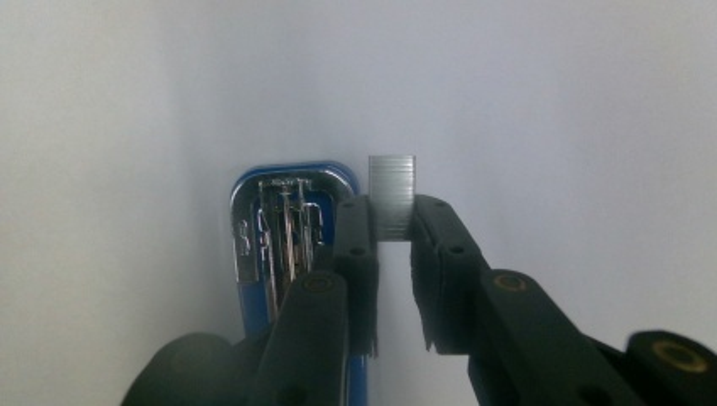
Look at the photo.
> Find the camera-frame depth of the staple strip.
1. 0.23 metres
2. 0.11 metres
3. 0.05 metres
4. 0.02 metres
2.
